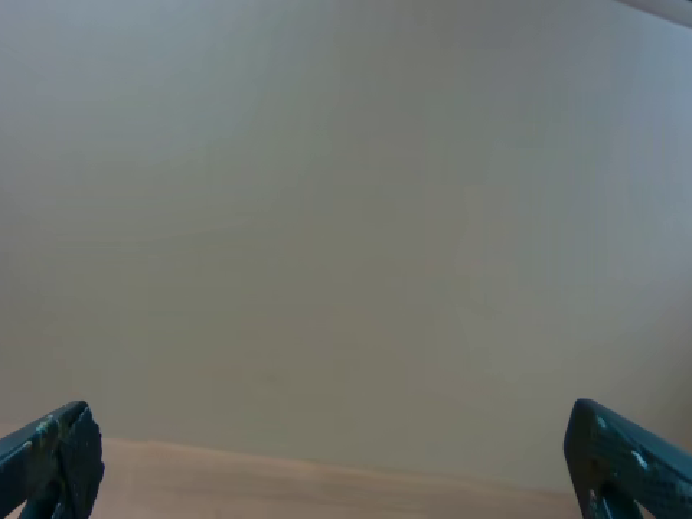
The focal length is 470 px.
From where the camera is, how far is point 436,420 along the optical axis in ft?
2.312

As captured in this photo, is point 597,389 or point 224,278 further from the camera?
point 597,389

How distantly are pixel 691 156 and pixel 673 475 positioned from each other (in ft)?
2.676

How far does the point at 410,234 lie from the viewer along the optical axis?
0.656m

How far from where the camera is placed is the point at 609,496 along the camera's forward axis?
8.4cm

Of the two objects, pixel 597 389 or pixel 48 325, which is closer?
pixel 48 325

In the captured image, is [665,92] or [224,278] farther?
[665,92]

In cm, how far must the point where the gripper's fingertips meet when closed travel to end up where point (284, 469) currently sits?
61.4

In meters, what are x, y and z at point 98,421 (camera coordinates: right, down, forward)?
(-0.338, 0.222, 0.625)

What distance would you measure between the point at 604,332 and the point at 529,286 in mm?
151

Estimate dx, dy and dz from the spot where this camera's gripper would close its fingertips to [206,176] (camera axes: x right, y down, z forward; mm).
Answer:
(-177, -141, 506)

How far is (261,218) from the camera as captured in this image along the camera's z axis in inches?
24.40

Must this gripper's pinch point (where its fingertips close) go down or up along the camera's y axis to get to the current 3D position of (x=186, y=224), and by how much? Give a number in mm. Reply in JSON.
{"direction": "up", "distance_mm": 80}

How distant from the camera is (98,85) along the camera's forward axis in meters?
0.566

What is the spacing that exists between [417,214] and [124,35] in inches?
17.15

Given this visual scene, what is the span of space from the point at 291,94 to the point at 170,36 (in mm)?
163

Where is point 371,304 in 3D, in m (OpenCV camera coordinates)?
(0.035, 0.064, 0.662)

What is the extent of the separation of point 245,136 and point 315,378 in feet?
1.132

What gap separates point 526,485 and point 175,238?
65.5 centimetres

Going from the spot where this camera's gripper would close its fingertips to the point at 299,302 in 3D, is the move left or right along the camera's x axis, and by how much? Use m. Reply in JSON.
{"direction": "left", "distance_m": 0.061}

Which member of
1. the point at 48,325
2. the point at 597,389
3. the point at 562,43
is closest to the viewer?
the point at 48,325

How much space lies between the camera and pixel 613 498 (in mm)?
83

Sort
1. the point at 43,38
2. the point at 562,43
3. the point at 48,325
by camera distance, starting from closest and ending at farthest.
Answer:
1. the point at 43,38
2. the point at 48,325
3. the point at 562,43

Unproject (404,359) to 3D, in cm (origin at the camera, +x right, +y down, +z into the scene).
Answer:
(8.4, 14.6, 68.2)

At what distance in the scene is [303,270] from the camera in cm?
63.9

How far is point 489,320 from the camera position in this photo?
69.5cm

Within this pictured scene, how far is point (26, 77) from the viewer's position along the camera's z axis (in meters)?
0.551
